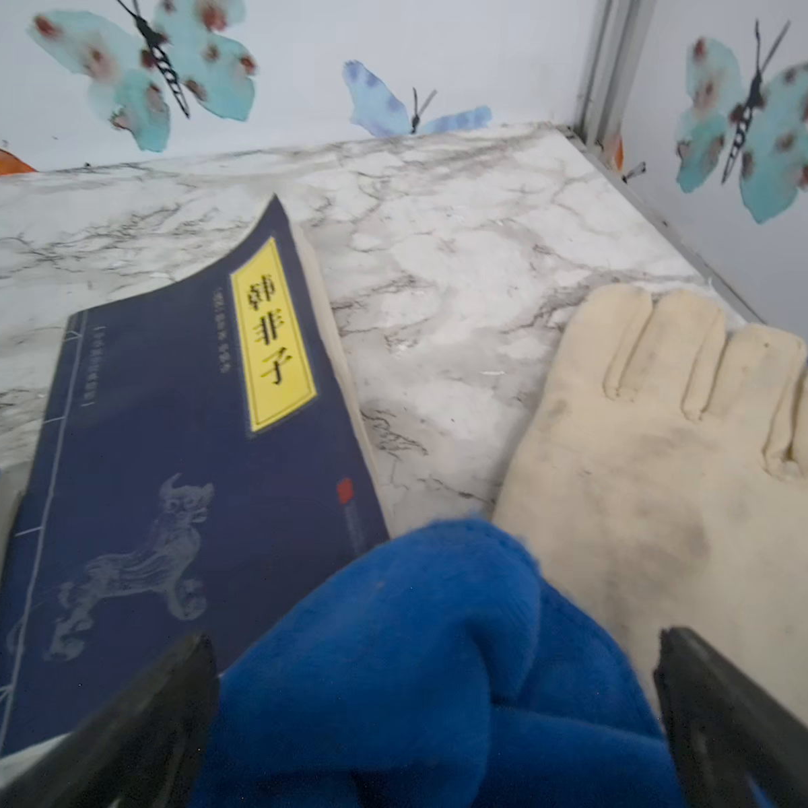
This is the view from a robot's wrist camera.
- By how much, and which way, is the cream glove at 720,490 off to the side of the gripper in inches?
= right by 4.3
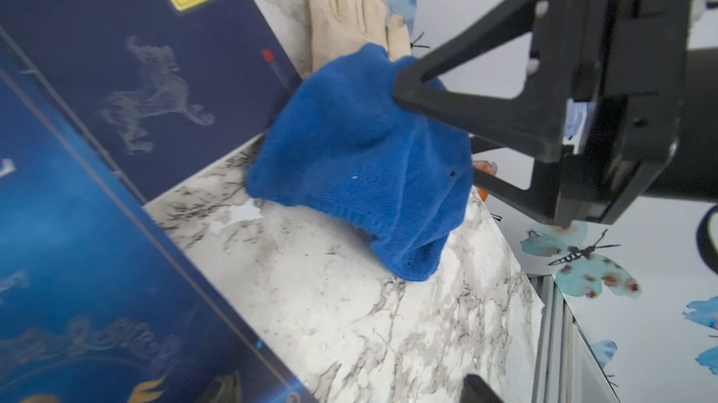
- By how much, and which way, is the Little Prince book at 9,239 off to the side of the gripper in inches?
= left by 4.3
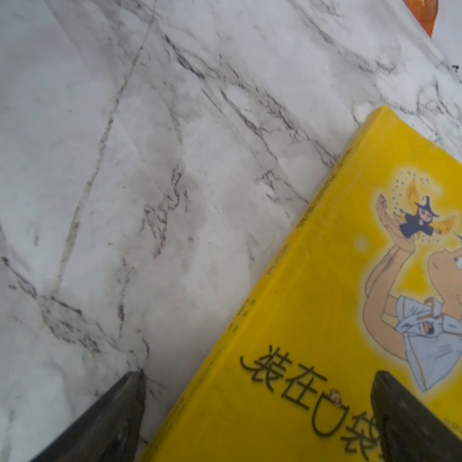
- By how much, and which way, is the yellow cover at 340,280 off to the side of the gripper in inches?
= right by 1.5
